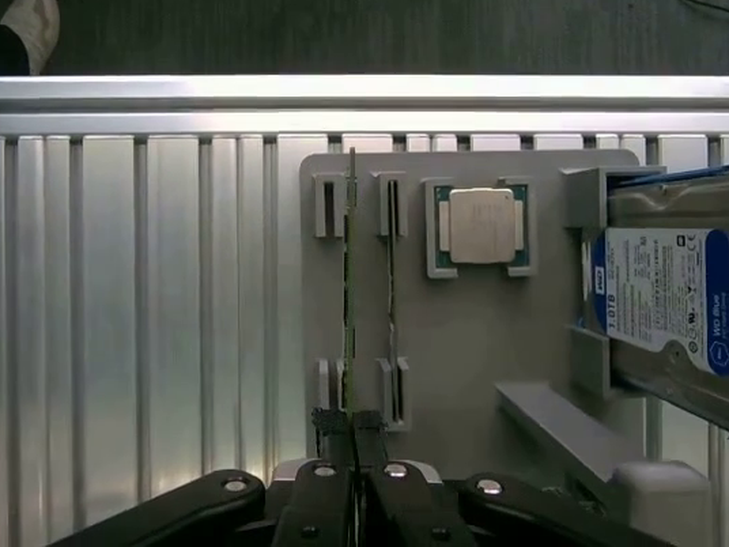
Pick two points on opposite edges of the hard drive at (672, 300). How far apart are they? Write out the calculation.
Physical span ≈ 10.5 cm
Endpoints: (672, 174), (672, 403)
Span in the image = 403 - 174 = 229 px
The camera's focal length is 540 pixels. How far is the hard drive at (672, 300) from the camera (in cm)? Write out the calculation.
Depth = focal length × physical span / span in the image = 540 × 10.5 / 229 = 24.8 cm
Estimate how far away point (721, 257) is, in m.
0.21
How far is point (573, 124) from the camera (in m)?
0.33
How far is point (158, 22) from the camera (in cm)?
116.5
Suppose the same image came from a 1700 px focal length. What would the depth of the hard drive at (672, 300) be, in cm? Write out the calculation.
Depth = focal length × physical span / span in the image = 1700 × 10.5 / 229 = 77.9 cm
